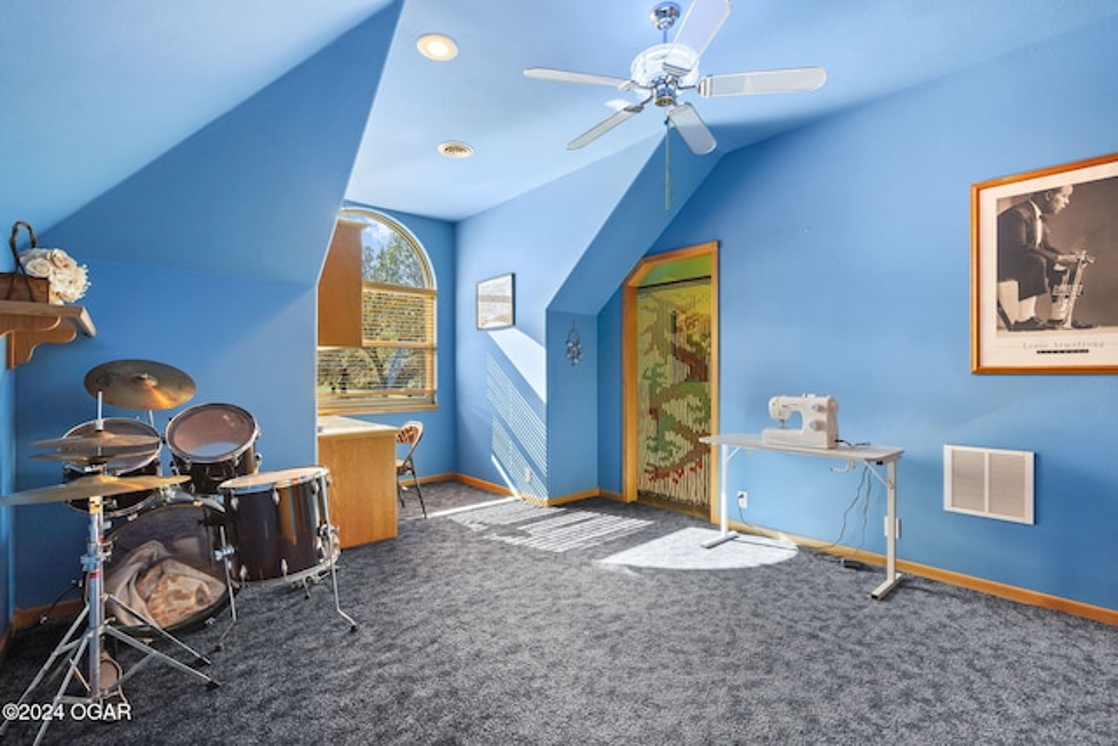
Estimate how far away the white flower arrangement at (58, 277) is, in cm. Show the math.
Edge pixels: (30, 248), (81, 299)
Physical span ~ 28.7 cm
Span in pixels = sqrt((81 - 30)**2 + (299 - 248)**2) = 72 px
Focal length ~ 530 px
Depth = focal length * physical span / span in pixels = 530 * 28.7 / 72 = 211.3 cm
